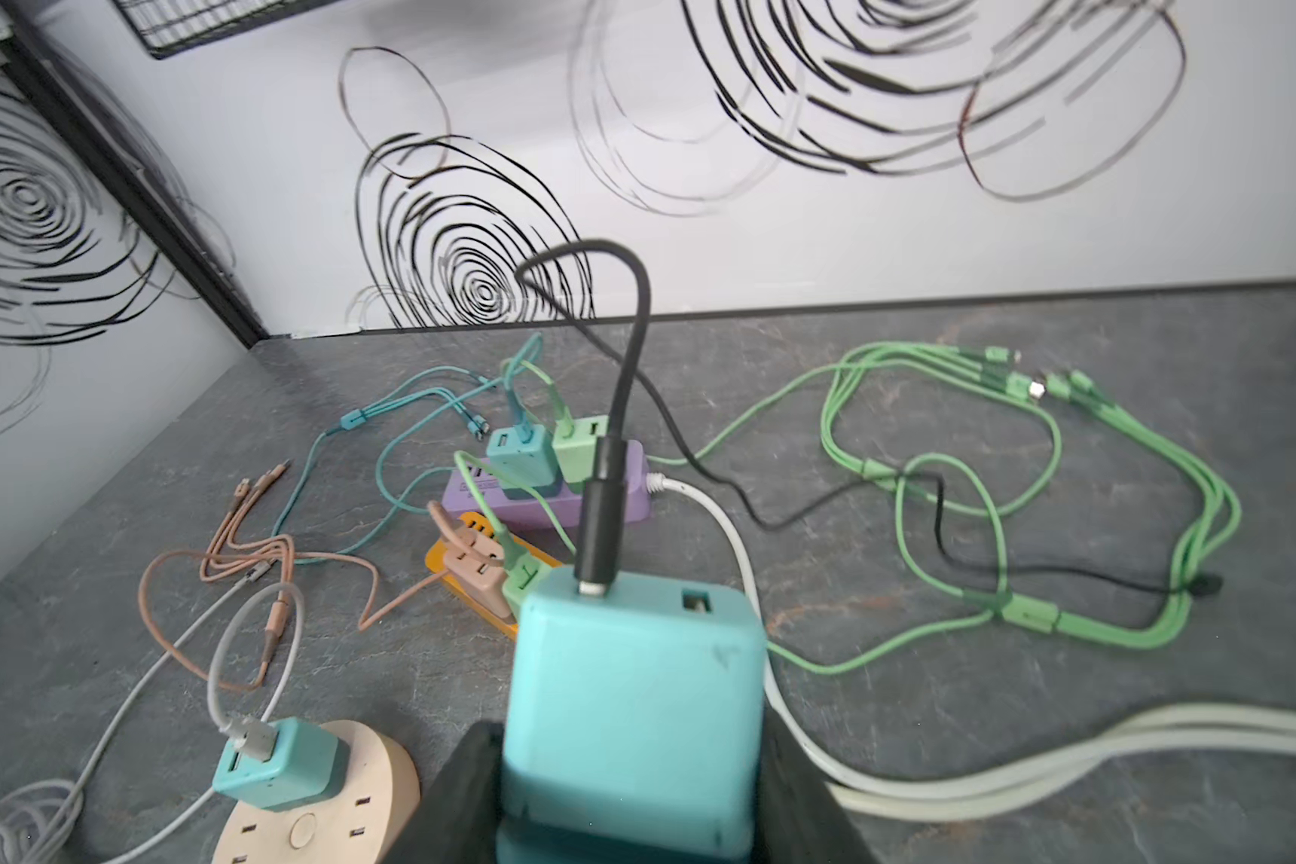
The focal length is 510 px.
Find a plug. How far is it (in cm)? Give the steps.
Position in the image: (300, 773)
Endpoints: (225, 744), (341, 785)
Apparent size = √((341 - 225)² + (785 - 744)²) = 123 px
Actual size ≈ 6.1 cm
Distance = focal length × actual size / apparent size = 510 × 6.1 / 123 = 25.3 cm
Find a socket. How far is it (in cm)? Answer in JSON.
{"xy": [300, 855], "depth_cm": 25.5}
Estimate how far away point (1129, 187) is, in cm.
37.9
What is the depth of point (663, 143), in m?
0.460
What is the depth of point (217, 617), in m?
0.414
